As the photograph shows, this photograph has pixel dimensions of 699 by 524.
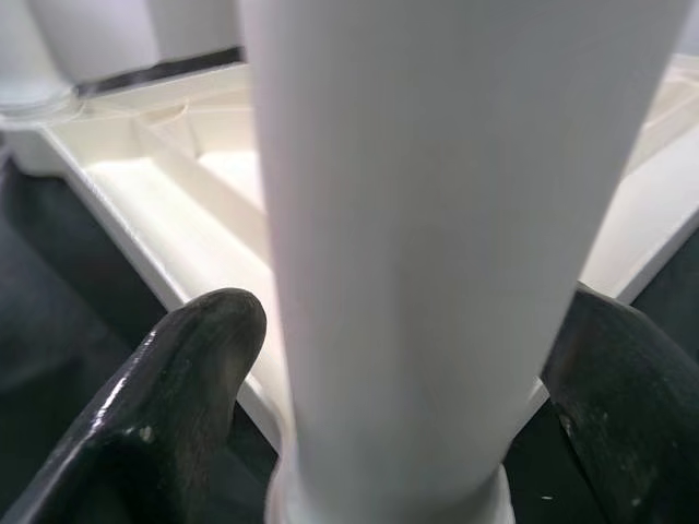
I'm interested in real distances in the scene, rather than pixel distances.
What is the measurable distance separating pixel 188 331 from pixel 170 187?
188 mm

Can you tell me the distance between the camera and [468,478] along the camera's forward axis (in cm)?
7.7

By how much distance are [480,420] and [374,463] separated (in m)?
0.019

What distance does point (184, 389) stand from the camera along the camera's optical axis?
0.063 metres

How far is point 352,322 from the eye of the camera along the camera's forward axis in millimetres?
63

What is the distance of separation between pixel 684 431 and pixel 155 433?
6.9cm

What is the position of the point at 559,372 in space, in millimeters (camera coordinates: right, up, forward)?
(36, -20, 77)

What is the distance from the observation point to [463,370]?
0.066 metres

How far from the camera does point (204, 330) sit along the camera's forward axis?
2.82 inches

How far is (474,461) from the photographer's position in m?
0.075

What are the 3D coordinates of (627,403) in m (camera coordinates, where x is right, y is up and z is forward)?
(0.041, -0.022, 0.066)

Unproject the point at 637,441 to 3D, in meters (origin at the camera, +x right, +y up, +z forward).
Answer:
(0.041, -0.026, 0.063)

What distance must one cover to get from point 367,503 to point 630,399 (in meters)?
0.046

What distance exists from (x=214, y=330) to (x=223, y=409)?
0.044 ft

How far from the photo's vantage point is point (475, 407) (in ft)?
0.231

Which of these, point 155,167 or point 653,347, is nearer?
point 653,347

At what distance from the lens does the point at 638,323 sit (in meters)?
0.070

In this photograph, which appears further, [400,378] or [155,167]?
[155,167]

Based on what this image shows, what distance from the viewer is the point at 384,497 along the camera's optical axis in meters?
0.075
